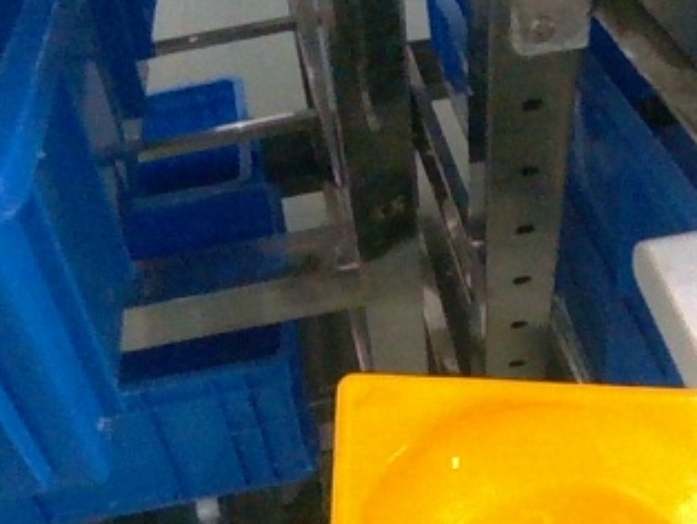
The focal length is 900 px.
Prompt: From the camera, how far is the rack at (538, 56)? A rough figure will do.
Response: 47cm

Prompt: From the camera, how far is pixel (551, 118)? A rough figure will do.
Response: 50cm

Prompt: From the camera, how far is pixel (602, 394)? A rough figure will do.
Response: 7cm

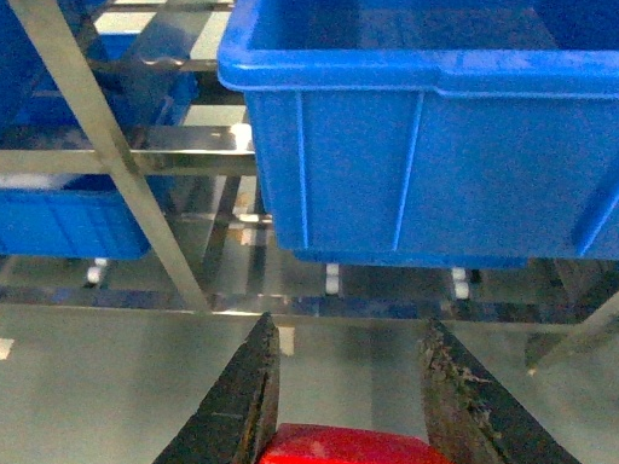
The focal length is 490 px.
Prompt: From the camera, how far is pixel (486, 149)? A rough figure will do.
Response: 29cm

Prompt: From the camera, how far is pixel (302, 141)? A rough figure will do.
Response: 29cm

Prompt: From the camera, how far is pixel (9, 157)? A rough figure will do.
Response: 49cm

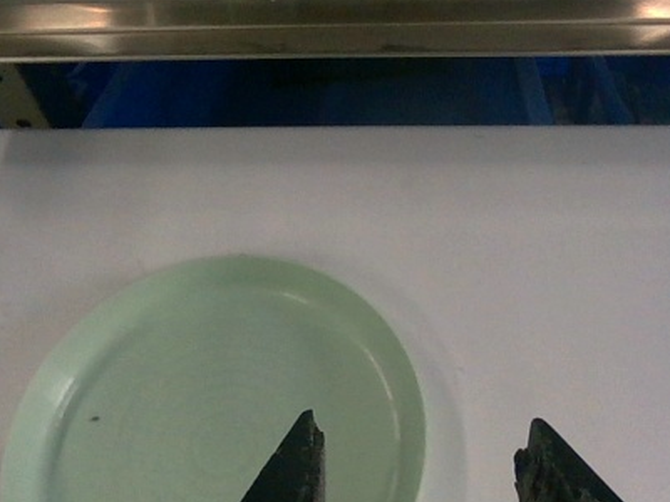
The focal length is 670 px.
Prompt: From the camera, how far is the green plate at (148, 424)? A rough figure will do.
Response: 30cm

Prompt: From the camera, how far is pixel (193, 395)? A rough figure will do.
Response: 31cm

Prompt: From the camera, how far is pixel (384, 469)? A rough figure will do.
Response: 28cm

